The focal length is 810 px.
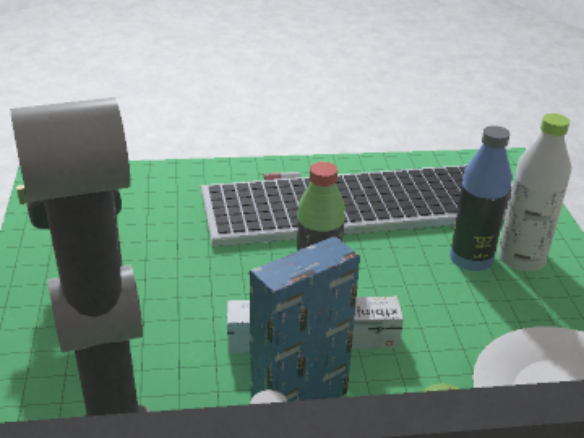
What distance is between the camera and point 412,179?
114.4 centimetres

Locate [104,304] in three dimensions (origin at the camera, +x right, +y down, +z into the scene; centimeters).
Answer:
(-14.1, 6.4, 61.2)

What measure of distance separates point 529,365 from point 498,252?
0.205 m

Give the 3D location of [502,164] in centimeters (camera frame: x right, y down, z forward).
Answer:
(23.9, -6.1, 92.3)

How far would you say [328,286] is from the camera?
71.2cm

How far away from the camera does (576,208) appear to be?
2.472 meters

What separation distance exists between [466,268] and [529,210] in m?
0.106

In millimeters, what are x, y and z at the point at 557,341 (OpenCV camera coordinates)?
(291, 134, 873)

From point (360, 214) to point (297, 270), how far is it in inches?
15.02

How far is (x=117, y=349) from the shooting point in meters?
0.651

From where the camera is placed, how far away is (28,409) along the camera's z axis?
31.10 inches

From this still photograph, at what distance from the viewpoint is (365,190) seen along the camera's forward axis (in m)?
1.111

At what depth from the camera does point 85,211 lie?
53.7 cm

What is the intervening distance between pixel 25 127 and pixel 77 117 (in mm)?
31

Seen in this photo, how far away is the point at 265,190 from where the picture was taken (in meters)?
1.110

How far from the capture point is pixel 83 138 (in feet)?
1.638

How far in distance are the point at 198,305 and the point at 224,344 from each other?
73mm
